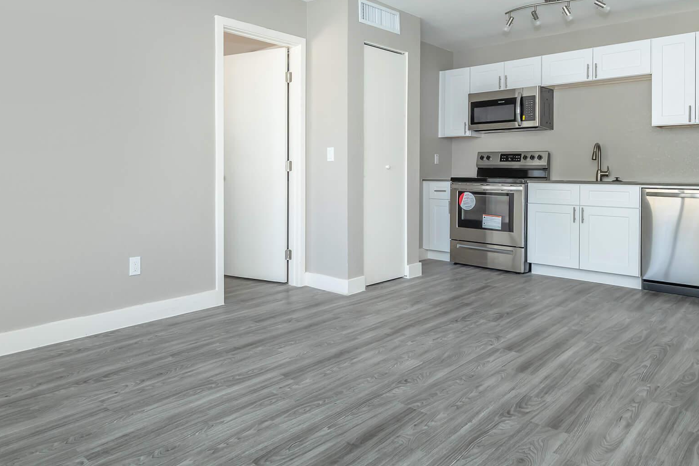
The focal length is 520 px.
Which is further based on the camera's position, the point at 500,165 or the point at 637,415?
the point at 500,165

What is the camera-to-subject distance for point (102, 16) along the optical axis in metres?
3.04

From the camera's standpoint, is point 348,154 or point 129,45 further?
point 348,154

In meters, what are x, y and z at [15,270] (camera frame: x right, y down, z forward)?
(-1.85, 0.20, 2.81)

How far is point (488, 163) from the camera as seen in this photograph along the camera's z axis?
5.99 m

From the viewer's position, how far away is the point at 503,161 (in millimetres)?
5881

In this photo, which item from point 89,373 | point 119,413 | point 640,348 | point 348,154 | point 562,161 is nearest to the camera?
point 119,413

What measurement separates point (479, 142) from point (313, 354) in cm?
404

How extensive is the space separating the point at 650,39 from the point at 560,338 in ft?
10.1

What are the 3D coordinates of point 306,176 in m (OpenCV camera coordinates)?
(-0.38, -0.50, 4.48)

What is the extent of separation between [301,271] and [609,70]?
3.46m

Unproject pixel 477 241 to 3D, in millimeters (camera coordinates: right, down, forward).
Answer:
(1330, 71, 5443)

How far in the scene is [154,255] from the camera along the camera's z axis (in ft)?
11.3

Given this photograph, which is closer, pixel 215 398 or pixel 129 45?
pixel 215 398

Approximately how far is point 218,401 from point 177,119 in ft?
6.64

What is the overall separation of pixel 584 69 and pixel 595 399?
3696 millimetres

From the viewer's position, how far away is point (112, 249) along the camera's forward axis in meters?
3.22

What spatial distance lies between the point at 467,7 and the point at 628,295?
2.81 metres

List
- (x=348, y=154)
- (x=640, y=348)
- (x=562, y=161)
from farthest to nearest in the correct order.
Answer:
(x=562, y=161) > (x=348, y=154) > (x=640, y=348)

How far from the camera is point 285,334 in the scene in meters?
3.24

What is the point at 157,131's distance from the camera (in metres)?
3.38

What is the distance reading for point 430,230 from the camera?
5948mm

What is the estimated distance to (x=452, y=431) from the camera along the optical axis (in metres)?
2.10
